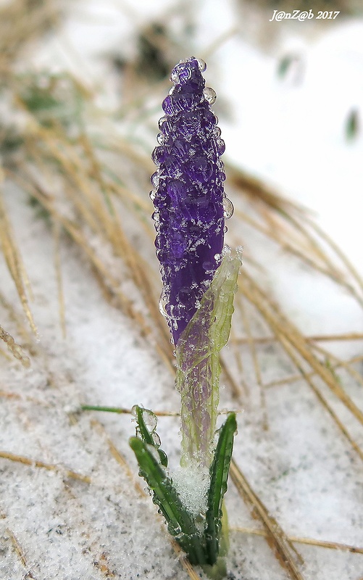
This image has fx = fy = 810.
point [156, 382] vs the green leaf blade seen at [219, 486] nearer: green leaf blade seen at [219, 486]
viewer distance to point [317, 440] (m): 0.129
point [34, 446]/point [179, 156] farther from lens: point [34, 446]
the green leaf blade seen at [219, 486] → point [156, 382] length (m): 0.037
